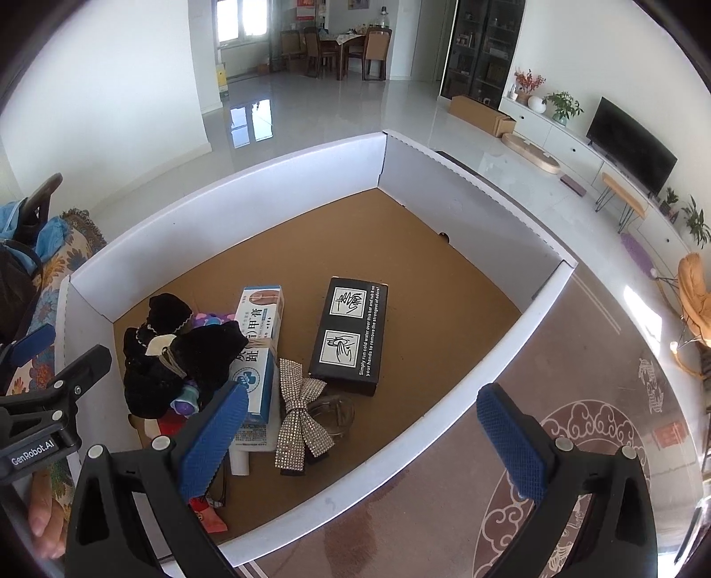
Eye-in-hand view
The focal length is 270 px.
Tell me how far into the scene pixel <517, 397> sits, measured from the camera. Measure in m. 0.235 metres.
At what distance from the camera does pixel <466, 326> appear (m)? 0.271 metres.
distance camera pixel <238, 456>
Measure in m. 0.181 metres.
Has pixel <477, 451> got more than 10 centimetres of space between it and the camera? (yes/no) Yes.
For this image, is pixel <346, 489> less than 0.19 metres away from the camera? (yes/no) Yes.
